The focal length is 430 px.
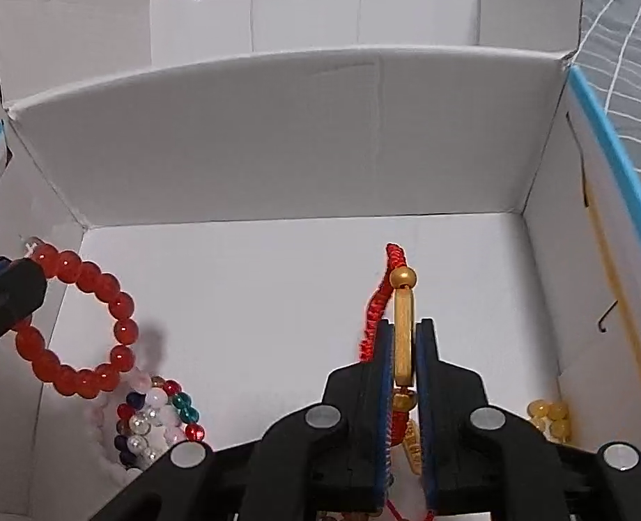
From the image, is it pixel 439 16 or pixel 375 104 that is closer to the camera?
pixel 375 104

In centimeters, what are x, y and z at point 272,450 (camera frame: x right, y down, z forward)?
(-1.0, 3.4, 7.1)

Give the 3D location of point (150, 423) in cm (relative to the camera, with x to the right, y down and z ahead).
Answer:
(-9.6, 8.8, 21.0)

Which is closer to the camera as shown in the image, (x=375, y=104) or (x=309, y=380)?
(x=375, y=104)

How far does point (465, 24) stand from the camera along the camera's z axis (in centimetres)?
35.2

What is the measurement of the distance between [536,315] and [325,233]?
0.138 m

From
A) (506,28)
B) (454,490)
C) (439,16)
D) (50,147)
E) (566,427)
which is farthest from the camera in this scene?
(439,16)

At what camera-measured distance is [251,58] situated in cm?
18.6

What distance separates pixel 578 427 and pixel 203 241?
25.0cm

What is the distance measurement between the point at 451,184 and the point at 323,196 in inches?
3.06

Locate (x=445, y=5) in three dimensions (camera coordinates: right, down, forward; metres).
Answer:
(0.111, -0.246, 0.348)

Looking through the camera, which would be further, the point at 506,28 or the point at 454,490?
the point at 506,28

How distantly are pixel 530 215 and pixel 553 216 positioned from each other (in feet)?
0.129

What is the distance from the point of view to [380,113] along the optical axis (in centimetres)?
20.6

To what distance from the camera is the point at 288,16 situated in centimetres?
37.1

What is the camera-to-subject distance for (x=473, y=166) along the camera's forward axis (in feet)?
0.751

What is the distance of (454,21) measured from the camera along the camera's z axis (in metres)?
0.353

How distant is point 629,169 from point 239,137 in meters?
0.191

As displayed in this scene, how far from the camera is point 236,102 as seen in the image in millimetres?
207

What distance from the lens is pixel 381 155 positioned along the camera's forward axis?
0.753ft

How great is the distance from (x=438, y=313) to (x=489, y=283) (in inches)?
1.44

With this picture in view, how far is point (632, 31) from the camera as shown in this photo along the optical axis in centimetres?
39.7

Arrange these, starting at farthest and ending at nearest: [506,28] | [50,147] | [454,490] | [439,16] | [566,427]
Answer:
1. [439,16]
2. [506,28]
3. [50,147]
4. [566,427]
5. [454,490]
